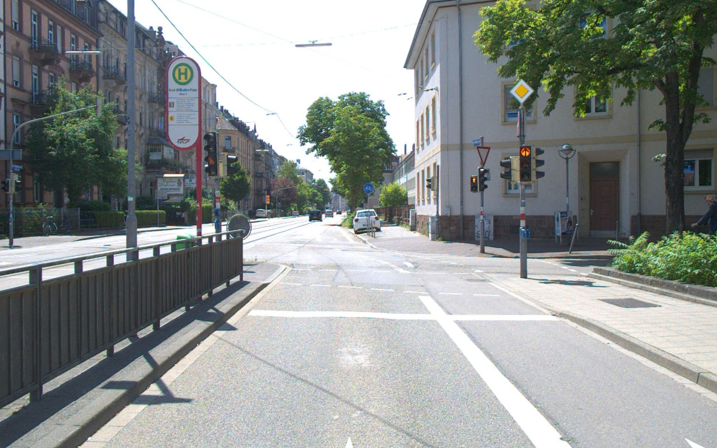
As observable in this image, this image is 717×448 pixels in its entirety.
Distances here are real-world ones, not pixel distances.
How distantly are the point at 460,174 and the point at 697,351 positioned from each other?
22.1 meters

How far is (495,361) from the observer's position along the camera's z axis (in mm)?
6838

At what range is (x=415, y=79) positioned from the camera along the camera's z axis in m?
40.2

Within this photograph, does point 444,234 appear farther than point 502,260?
Yes

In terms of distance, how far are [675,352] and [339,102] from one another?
6327 cm

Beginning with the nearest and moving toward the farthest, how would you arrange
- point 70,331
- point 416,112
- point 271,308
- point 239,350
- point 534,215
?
point 70,331, point 239,350, point 271,308, point 534,215, point 416,112

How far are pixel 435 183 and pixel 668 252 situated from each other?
65.8 feet

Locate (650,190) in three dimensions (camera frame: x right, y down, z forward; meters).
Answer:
(11.59, -1.28, 25.43)

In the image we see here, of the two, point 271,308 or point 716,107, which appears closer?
point 271,308

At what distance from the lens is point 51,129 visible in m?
39.9

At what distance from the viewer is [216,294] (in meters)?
10.7

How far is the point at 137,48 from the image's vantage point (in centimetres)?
712

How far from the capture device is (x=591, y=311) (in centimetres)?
990

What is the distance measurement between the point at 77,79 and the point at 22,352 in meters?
51.2

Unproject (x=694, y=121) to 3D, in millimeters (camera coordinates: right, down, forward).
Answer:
(11352, -3286, 21548)

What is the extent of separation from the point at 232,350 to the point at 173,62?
485 centimetres

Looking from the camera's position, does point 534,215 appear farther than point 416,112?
No

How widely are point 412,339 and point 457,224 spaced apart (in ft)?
69.2

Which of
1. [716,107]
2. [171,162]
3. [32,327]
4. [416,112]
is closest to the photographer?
[32,327]

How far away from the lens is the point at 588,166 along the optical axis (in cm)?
2704

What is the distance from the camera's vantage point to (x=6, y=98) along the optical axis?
40823 millimetres

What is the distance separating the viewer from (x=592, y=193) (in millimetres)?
27188

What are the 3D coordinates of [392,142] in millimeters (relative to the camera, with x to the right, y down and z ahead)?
(3861, -8844, 73044)
